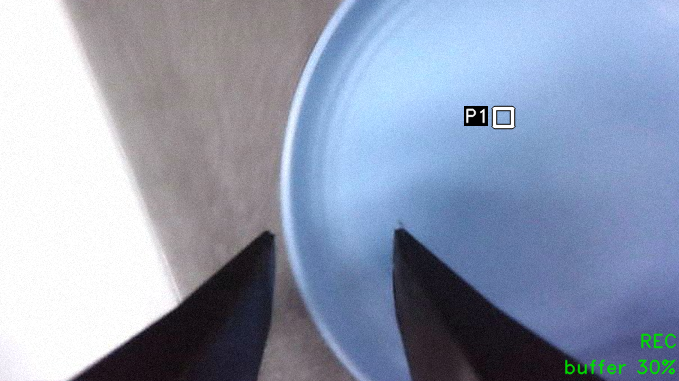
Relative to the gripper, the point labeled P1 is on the right.
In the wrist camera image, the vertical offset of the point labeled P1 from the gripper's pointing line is 0.5 centimetres up.
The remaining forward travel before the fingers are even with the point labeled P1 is 7.8 centimetres.
